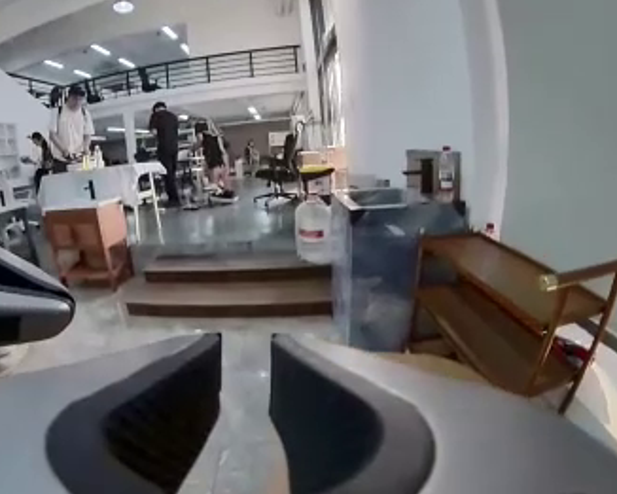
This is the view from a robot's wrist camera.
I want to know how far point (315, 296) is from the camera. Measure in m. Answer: 2.0 m
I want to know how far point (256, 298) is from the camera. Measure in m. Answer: 2.0 m
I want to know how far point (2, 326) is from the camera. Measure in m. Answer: 0.1 m
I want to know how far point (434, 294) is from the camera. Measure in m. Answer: 1.3 m
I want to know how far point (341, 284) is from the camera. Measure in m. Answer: 1.5 m
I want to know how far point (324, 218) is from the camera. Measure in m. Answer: 2.2 m
